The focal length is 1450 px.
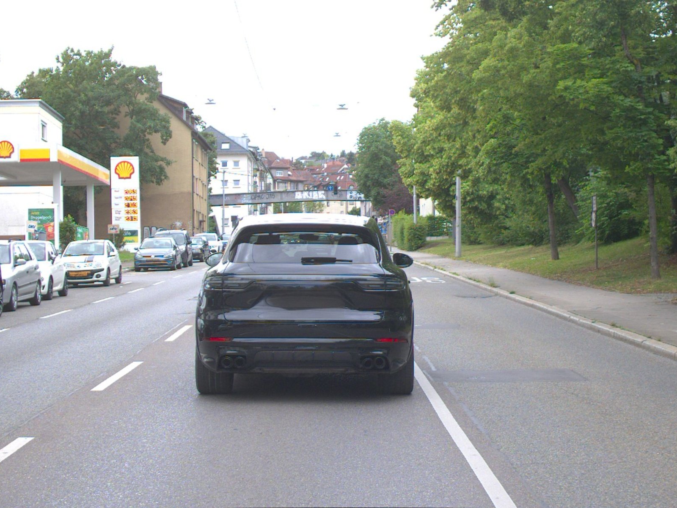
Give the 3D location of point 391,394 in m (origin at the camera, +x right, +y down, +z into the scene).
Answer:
(0.46, 1.23, 12.78)

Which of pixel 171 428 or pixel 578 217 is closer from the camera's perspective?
pixel 171 428

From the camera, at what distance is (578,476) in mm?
9038

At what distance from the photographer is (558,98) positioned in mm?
39029

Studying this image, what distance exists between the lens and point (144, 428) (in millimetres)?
11121

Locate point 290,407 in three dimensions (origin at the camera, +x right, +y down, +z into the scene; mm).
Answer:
(-418, 1327, 12589)

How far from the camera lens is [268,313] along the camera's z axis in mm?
12074

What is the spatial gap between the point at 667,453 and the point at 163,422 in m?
3.92

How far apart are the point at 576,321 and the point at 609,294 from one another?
613cm

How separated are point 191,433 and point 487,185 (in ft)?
172

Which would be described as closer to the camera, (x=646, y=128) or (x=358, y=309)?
(x=358, y=309)

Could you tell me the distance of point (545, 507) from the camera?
26.6ft

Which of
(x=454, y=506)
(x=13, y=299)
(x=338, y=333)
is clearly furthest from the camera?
(x=13, y=299)

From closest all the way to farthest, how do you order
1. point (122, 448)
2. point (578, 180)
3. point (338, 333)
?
point (122, 448), point (338, 333), point (578, 180)

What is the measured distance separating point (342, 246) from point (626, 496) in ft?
14.8

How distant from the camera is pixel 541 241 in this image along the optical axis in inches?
2429

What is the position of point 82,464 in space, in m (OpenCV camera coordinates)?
(-1.66, 1.36, 9.42)

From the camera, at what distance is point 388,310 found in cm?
1215

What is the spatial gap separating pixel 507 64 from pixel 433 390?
21.9 metres

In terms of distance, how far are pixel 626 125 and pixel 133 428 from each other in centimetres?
2562

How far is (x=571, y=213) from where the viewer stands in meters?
57.4

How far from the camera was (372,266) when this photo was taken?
40.3 feet
